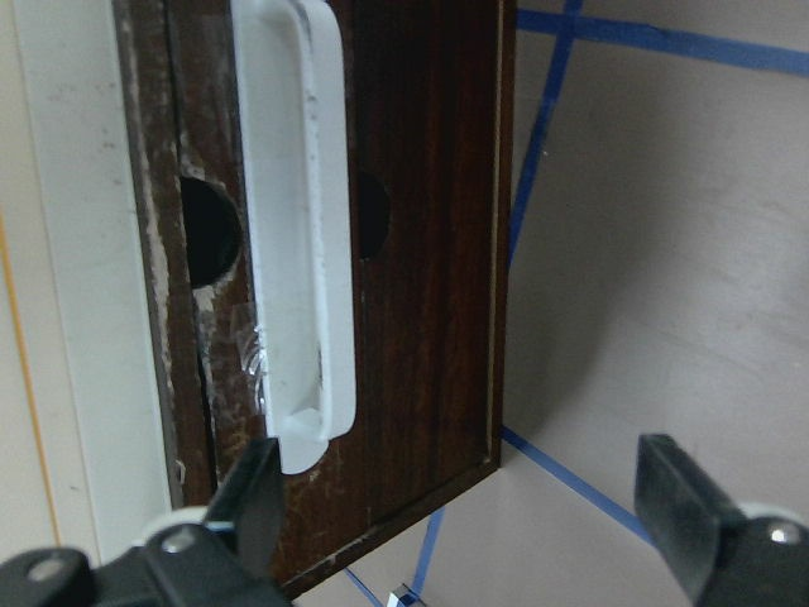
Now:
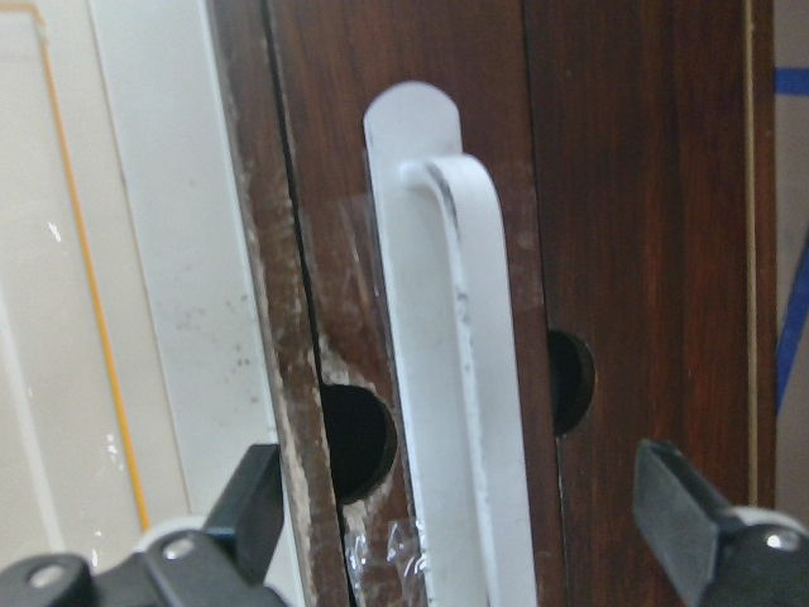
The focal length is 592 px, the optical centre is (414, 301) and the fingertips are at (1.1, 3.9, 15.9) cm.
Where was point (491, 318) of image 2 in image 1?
[333, 119]
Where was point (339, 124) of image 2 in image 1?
out of view
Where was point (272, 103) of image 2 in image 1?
out of view
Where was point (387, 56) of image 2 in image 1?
out of view
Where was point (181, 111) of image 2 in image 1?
out of view
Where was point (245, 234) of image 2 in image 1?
[117, 25]
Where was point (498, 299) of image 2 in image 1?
[338, 107]
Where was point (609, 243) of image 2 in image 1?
[404, 111]
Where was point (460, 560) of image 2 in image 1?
[290, 340]
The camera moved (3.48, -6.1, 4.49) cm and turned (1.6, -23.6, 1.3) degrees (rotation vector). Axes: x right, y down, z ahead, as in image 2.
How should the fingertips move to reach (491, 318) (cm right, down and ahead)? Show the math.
In image 1: (333, 119)
Lens distortion: small
With the camera's turn undone = (333, 119) rotated by (-1.6, 23.6, -1.3) degrees = (577, 131)
Disparity in y = 131 − 318 = -187 px
Pixels from centre = 131 − 301 = -170 px
Depth = (focal length × move down − pixels from centre × move ahead) / disparity = (592 × (-6.1) − (-170) × 4.49) / (-187) = (-3611.2 − (-763.3)) / (-187) = -2847.9 / (-187) = 15.2 cm
Right of the camera = (x − centre x) × depth / focal length = (491 − 414) × 15.2 / 592 = 2.0 cm
Down from the camera = (y − centre y) × depth / focal length = (318 − 301) × 15.2 / 592 = 0.4 cm
Offset = (right, down, depth) − fingertips = (2.0, 0.4, 15.2) − (1.1, 3.9, 15.9) = (0.9, -3.5, -0.7) cm
If I closed now, would that point be between the fingertips? no
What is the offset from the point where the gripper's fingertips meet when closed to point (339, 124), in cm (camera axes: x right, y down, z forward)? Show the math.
In image 1: out of view, so can't triangulate
Depth ≈ 16.8 cm
Right of the camera = (x − centre x) × depth / focal length = (339 − 414) × 16.8 / 592 = -2.1 cm
Down from the camera = (y − centre y) × depth / focal length = (124 − 301) × 16.8 / 592 = -5.0 cm
Offset = (right, down, depth) − fingertips = (-2.1, -5.0, 16.8) − (1.1, 3.9, 15.9) = (-3.2, -8.9, 0.9) cm
If I closed now, would that point be between the fingertips? no
